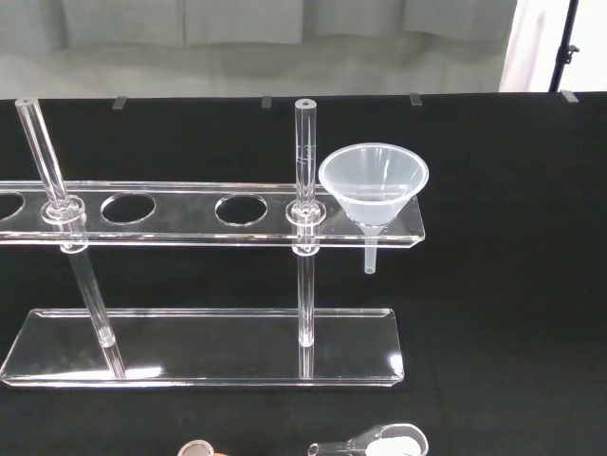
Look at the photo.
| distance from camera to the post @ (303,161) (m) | 0.464 |
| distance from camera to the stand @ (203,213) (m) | 0.498 |
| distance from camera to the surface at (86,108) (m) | 1.021 |
